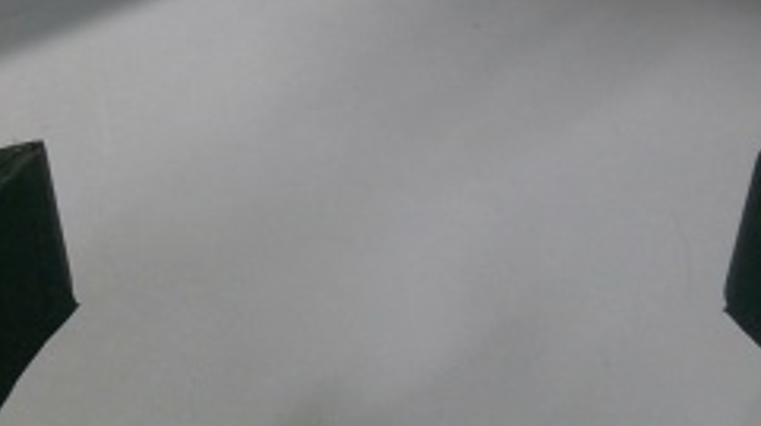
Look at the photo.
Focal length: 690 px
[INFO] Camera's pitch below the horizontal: 51 degrees
